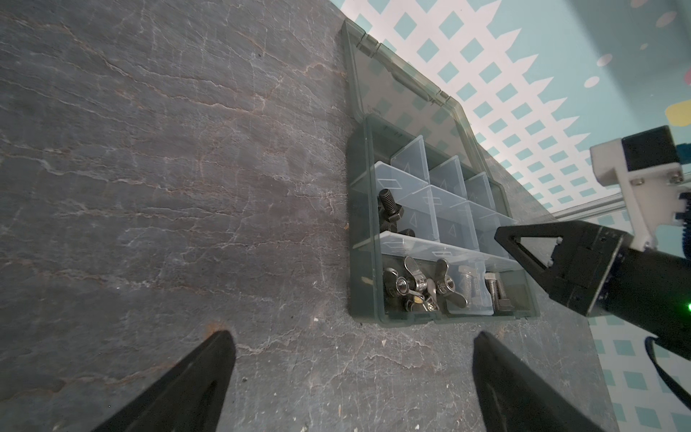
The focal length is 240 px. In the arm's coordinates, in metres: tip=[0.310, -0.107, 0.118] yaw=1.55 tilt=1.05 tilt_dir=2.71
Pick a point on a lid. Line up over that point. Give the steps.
Lid: pixel (392, 92)
Spot straight below the gripper: (260, 342)
Gap right in the image ≈ 0.157 m
Gap up in the image ≈ 0.335 m
Image right, in the arm's axes = (cos(yaw), sin(yaw)) = (cos(1.55), sin(1.55)) = (0.021, 1.000)
Image up, in the arm's axes = (-sin(yaw), cos(yaw)) = (-1.000, 0.021)
Move = gap right × image right + gap up × image up = 0.157 × (0.021, 1.000) + 0.335 × (-1.000, 0.021) = (-0.332, 0.164) m
New position = tip + move = (0.310, -0.107) + (-0.332, 0.164) = (-0.022, 0.057) m
Distance to move = √((-0.332)² + 0.164²) = 0.370 m
Lined up already (within 0.02 m)? 0.370 ≥ 0.02, so no
